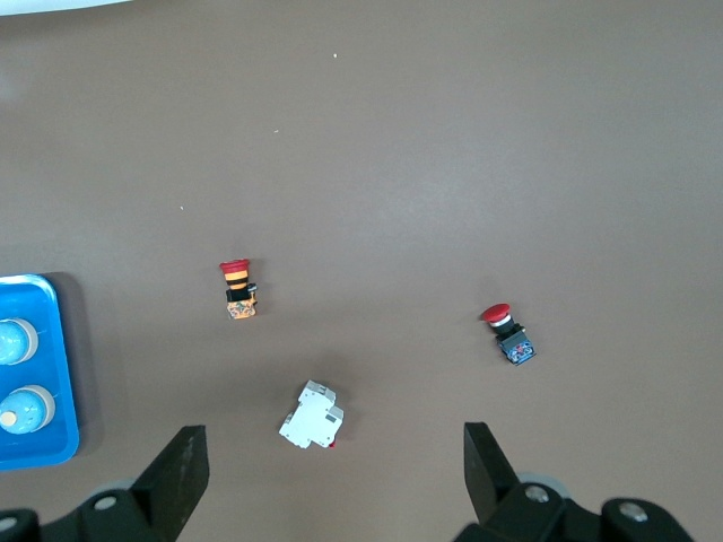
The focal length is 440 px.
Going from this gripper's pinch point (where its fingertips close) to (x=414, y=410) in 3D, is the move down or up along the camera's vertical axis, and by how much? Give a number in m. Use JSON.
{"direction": "down", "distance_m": 0.134}

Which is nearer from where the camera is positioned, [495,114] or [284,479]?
[495,114]

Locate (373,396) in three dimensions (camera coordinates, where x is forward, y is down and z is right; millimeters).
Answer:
(614, 174, 13)

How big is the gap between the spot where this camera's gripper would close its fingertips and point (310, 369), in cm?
46.0

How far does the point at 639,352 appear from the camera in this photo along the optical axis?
601 mm

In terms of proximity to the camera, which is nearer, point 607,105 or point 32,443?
point 607,105

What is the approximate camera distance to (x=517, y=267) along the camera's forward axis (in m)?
0.597

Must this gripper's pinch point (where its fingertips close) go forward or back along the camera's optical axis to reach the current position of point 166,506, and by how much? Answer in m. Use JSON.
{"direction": "back", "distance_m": 0.045}

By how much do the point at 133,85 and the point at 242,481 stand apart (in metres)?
0.576

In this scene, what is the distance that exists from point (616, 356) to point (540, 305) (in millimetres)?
129

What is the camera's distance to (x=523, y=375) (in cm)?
60.7

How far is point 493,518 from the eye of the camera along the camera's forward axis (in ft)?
0.313

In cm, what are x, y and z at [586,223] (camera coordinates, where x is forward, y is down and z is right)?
(59.1, -6.8, 30.3)

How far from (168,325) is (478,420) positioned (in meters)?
0.455

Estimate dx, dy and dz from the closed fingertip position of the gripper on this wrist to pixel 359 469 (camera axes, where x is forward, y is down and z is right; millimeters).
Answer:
(457, 221, 5)

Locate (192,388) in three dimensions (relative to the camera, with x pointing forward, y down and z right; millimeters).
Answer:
(618, 165, -243)

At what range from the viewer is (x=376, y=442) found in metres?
0.618

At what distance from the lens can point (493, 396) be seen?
0.610 meters

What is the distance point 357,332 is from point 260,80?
368mm

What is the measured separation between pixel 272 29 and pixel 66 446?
0.636 m

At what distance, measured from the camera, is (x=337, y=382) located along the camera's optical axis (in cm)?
61.4

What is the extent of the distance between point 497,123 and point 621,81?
174 millimetres

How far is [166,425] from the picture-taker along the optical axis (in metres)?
0.622

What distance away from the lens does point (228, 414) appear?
2.031ft
